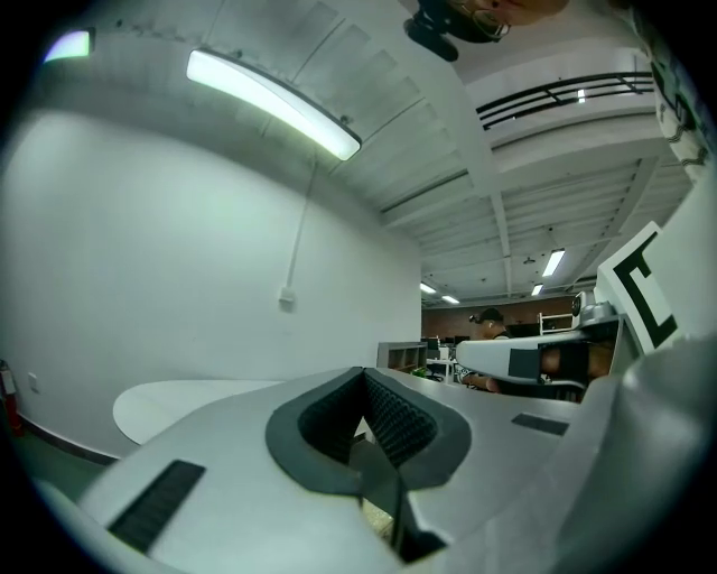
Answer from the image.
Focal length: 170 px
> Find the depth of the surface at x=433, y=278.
The camera is 4175 millimetres from the surface at x=433, y=278.
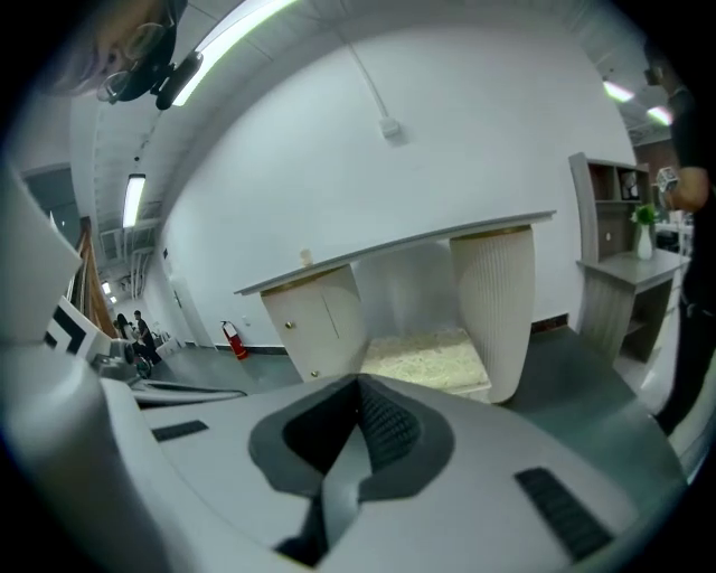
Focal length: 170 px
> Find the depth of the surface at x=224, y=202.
The camera is 1108 millimetres from the surface at x=224, y=202.
